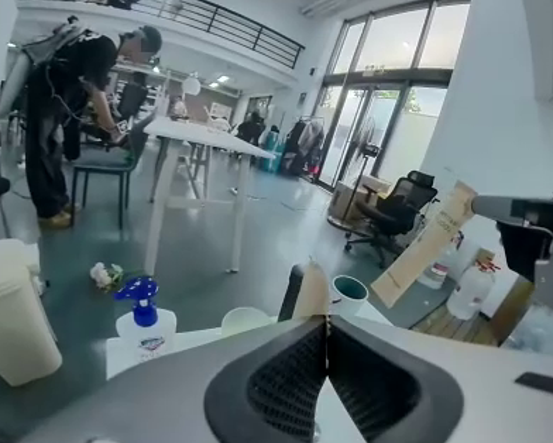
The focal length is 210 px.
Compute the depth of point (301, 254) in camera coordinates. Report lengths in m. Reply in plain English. Point (301, 254) sits 1.70 m from the camera.
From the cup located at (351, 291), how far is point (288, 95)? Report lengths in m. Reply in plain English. The cup located at (351, 291) and point (288, 95) sit about 5.97 m from each other.
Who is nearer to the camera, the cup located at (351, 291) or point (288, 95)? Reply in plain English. Between the cup located at (351, 291) and point (288, 95), the one more in the foreground is the cup located at (351, 291).
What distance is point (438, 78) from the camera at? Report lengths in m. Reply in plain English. The distance from the camera to point (438, 78) is 2.21 m.
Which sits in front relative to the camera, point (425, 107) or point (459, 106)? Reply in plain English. Comparing how far point (425, 107) and point (459, 106) are from the camera, the nearer is point (459, 106).
